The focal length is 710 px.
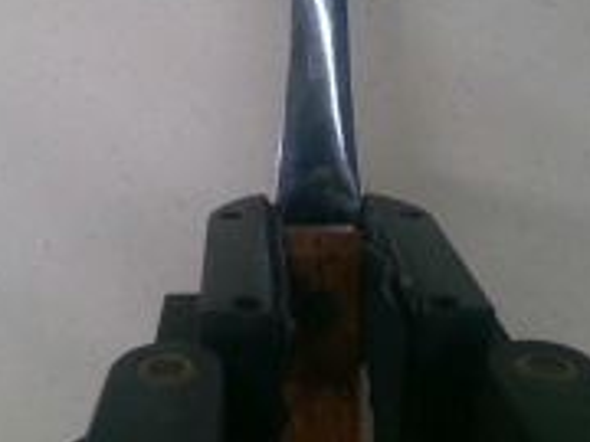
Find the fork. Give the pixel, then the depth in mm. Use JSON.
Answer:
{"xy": [316, 67], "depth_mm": 93}

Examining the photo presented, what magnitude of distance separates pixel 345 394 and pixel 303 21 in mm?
49

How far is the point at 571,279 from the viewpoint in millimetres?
118

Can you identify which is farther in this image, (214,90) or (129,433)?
(214,90)

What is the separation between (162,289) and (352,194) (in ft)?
0.17

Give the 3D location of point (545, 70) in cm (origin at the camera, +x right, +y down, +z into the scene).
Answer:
(3.9, -2.4, 11.4)

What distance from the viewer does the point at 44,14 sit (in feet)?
0.42

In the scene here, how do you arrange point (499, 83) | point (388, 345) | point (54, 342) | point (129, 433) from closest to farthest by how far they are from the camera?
point (129, 433) → point (388, 345) → point (499, 83) → point (54, 342)

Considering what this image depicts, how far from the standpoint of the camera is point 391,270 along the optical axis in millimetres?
85

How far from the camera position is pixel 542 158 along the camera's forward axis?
0.382ft

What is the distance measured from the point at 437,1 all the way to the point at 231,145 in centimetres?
4.2

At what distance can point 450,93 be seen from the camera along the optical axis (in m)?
0.12

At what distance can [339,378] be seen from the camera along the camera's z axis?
94mm

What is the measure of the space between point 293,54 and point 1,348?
89 millimetres

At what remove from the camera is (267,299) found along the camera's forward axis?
77mm

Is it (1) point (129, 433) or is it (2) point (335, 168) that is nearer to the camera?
(1) point (129, 433)

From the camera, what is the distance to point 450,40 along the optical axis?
116 mm

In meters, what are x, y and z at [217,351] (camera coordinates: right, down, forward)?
(-0.008, 0.014, 0.075)
